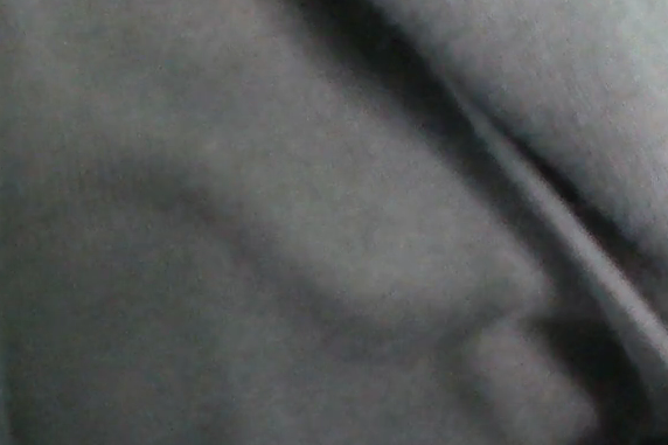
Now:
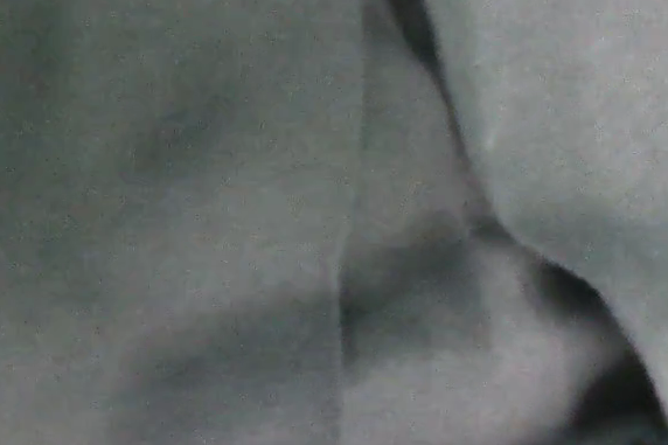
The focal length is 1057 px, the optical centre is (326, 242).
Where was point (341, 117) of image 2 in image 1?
out of view
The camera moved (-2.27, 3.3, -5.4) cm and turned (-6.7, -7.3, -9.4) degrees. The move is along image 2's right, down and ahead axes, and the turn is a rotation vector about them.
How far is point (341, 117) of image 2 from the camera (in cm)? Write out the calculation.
Same point in image 1: out of view, so can't triangulate
Estimated depth ≈ 15.7 cm
